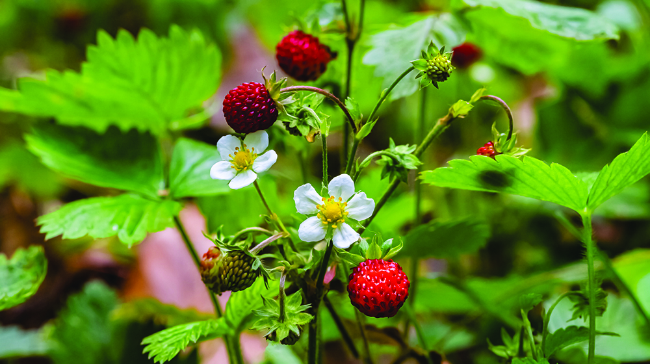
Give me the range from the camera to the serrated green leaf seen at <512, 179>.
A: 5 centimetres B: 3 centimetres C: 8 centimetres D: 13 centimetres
D: 13 centimetres
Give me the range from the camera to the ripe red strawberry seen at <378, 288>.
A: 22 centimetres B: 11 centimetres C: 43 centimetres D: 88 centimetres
B: 11 centimetres
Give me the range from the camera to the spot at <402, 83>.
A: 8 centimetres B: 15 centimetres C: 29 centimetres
B: 15 centimetres
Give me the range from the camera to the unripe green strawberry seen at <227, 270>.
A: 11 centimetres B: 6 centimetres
A: 11 centimetres
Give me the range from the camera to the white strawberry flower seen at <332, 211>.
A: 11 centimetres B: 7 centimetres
A: 11 centimetres
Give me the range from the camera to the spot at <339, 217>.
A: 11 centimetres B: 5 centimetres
A: 11 centimetres
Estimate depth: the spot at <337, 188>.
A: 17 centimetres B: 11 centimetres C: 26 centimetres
B: 11 centimetres
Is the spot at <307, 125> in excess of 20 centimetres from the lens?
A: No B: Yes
A: No
